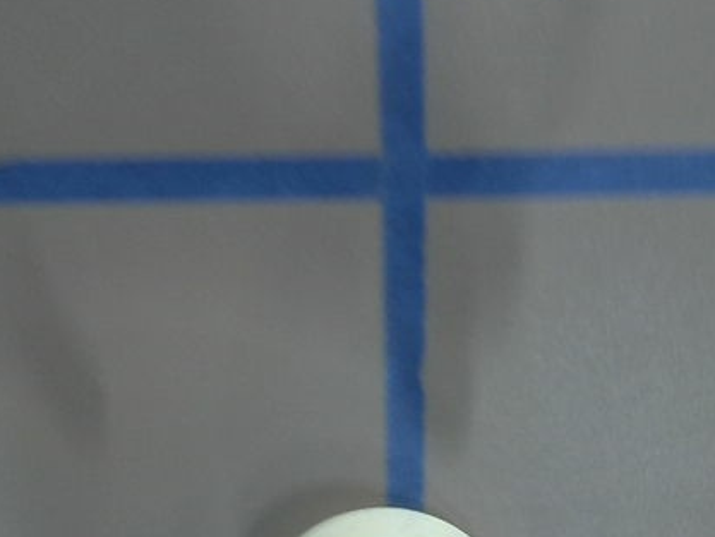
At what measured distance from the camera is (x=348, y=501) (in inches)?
7.63

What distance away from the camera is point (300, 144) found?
0.171 m

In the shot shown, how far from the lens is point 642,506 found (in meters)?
0.193

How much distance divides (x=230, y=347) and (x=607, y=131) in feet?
0.312

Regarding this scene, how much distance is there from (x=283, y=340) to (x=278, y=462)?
0.032 meters

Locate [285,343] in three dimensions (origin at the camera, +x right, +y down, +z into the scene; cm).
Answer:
(-1.7, 1.7, 18.1)

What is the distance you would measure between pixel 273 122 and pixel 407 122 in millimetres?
28

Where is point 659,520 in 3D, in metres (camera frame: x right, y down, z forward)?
(0.074, 0.062, 0.194)

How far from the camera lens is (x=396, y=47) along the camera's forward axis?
0.545 ft

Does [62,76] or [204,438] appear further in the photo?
[204,438]

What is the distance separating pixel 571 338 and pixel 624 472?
3.8cm

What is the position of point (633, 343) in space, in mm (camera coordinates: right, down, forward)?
(63, 17, 182)

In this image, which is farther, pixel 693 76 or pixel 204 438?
pixel 204 438

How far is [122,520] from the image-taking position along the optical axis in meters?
0.194

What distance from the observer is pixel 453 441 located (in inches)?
7.46

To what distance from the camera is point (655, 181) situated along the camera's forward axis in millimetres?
173

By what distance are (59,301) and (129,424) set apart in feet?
0.110

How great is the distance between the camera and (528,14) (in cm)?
16.4

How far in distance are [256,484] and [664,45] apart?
0.134 m

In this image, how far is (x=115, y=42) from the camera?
6.52 inches
